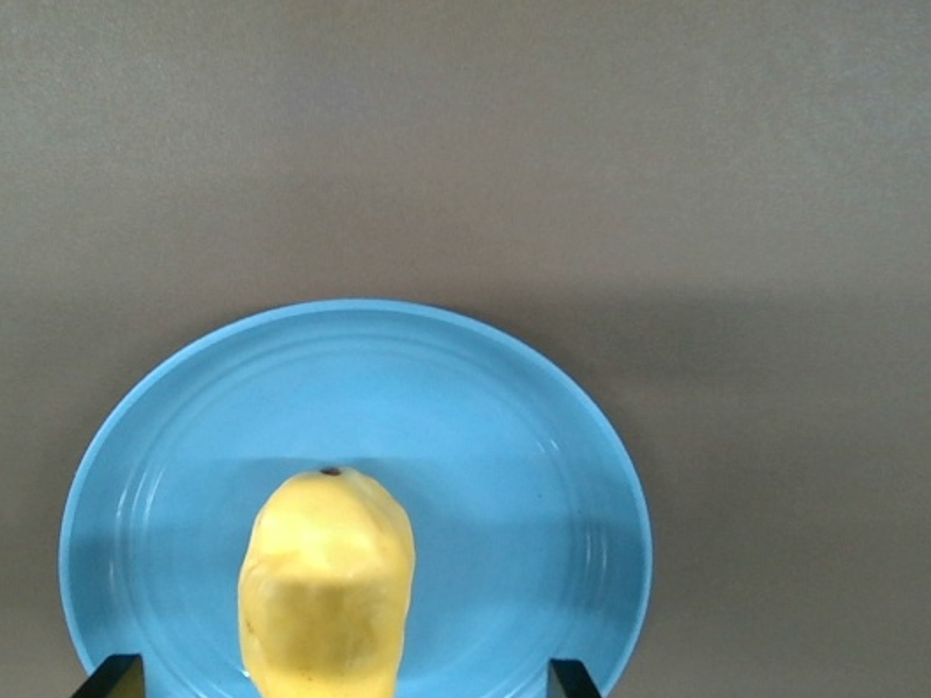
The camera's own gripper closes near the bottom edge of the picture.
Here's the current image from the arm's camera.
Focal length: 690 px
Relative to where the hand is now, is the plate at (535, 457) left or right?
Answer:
Should be right.
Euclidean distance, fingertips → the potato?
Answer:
Around 0.030 meters, I'd say.
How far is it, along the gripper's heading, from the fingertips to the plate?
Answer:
It's 0.075 meters.
